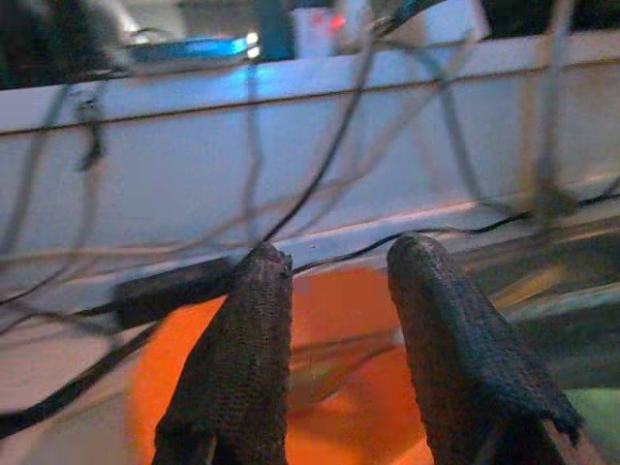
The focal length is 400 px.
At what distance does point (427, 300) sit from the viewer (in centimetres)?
7.6

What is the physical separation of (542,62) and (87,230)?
563 mm

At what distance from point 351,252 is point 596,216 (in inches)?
14.01

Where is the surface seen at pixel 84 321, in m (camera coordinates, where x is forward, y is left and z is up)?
(0.409, 0.238, -0.088)

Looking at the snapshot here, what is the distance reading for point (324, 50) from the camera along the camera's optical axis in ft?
1.56

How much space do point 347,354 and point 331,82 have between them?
11.72 inches

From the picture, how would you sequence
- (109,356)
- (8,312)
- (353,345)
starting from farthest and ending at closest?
(8,312)
(109,356)
(353,345)

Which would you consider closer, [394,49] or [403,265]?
[403,265]

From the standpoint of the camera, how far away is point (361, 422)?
0.25 m

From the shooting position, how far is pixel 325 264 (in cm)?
47.9

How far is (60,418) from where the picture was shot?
0.935ft

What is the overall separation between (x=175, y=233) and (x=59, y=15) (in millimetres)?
256

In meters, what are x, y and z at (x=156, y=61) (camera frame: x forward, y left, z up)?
(0.356, 0.143, 0.160)

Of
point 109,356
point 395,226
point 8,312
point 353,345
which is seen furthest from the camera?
point 395,226

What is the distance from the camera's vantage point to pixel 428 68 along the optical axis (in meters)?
0.45

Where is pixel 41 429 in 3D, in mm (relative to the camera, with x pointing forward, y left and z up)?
(277, 191, -136)

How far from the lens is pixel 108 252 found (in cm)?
42.8

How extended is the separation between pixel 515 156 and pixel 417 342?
0.53 meters

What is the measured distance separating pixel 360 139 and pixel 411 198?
10.9cm

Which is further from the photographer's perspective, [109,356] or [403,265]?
[109,356]

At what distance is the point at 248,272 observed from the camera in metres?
0.09

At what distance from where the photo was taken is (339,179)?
0.47 m
